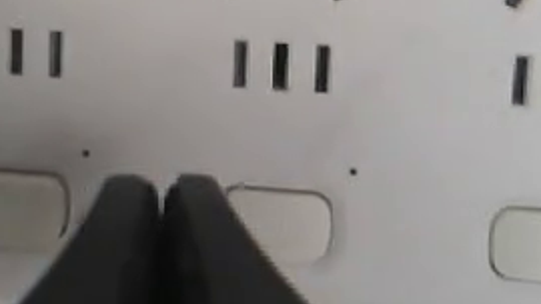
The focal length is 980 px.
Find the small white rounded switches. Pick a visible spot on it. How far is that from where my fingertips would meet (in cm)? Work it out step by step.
Where the fingertips would meet: pixel (160, 299), depth ~ 12.0 cm
Small white rounded switches: pixel (11, 207), depth ~ 16.2 cm
Forward = object depth - fingertip depth = 16.2 - 12.0 = 4.2 cm
Right of the fingertips ~ -2.4 cm
Down from the fingertips ~ -0.3 cm
Distance = sqrt(forward**2 + right**2 + down**2) = sqrt(4.2**2 + (-2.4)**2 + (-0.3)**2) = 4.8 cm
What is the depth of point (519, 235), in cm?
15.6
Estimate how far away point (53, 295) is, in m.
0.09
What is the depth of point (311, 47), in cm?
15.6
